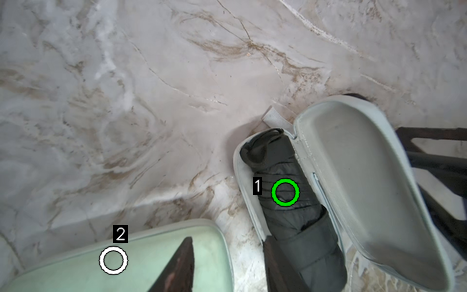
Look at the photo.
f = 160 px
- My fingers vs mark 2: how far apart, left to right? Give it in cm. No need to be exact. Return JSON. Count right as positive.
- {"right_cm": -9}
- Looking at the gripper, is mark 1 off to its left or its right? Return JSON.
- {"value": "right"}
